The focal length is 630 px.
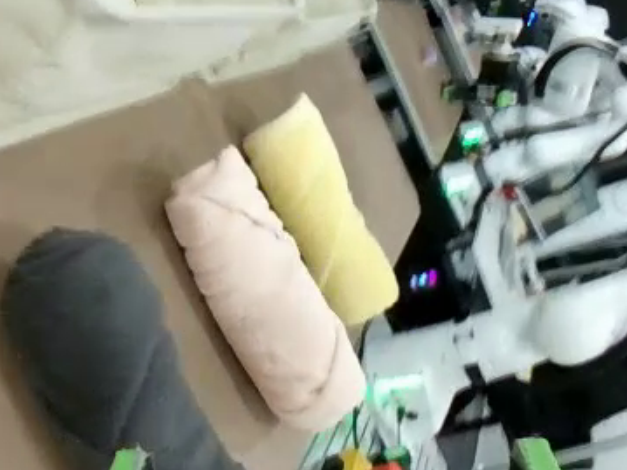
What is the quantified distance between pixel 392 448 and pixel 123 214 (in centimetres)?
66.7

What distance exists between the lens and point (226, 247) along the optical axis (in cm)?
42.3

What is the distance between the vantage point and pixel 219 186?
0.426m

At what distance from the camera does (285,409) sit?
0.446 metres

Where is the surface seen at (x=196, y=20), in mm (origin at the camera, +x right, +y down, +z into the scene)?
(-60, -112, 314)

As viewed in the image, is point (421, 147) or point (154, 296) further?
point (421, 147)

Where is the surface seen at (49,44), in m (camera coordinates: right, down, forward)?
(-0.111, -0.082, 0.246)

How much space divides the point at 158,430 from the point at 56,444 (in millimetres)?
64

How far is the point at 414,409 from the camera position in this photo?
995 mm

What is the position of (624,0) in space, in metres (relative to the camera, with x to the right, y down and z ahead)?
(1.999, -1.556, 3.600)

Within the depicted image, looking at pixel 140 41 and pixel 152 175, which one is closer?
pixel 140 41

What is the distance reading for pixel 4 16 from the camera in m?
0.242

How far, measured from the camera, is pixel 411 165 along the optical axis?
1891 millimetres

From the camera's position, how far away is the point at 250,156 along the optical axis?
584 millimetres

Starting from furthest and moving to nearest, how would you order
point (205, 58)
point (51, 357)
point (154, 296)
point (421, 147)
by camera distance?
1. point (421, 147)
2. point (205, 58)
3. point (154, 296)
4. point (51, 357)

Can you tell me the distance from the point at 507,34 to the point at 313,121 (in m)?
0.602

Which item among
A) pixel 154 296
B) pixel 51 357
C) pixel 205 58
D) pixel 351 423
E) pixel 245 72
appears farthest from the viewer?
pixel 351 423

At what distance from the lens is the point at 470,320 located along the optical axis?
3.187 ft

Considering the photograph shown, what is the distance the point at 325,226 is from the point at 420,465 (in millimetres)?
610

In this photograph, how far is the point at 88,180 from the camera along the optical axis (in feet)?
1.281

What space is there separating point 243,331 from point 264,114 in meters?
0.297

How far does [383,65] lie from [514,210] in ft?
4.172

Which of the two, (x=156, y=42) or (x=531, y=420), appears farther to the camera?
(x=531, y=420)
